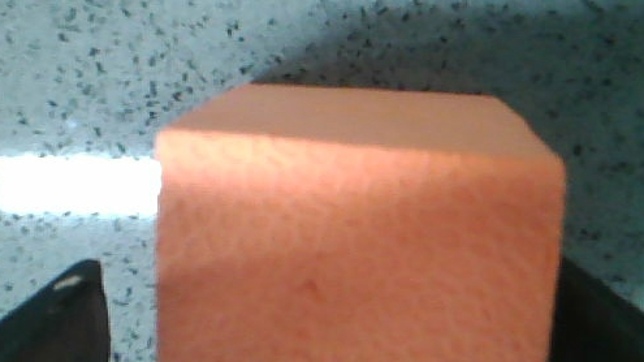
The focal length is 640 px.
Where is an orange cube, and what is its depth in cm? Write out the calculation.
Position in the image: (358, 240)
Edges: (158, 270), (557, 270)
Size in the image = 557 − 158 = 399 px
Real size ≈ 6.0 cm
Distance = focal length × real size ÷ size in the image = 640 × 6.0 ÷ 399 = 9.6 cm
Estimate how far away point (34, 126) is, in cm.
16.5
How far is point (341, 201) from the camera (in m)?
0.095
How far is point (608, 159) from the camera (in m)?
0.150
